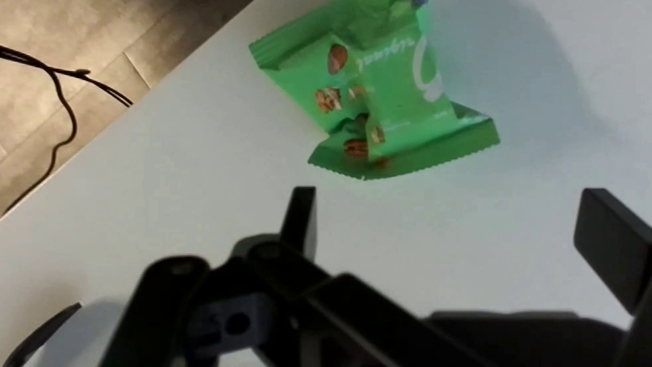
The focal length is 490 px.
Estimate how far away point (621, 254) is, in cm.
13.4
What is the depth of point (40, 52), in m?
1.300
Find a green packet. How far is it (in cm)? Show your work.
Pixel: (348, 58)
Edge pixels: (335, 1), (408, 172)
Size in pixels = √((408 - 335)² + (172 - 1)²) = 186 px
True size ≈ 8.5 cm
Distance from the camera = focal length × true size / size in pixels = 490 × 8.5 / 186 = 22.4 cm
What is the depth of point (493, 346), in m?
0.086
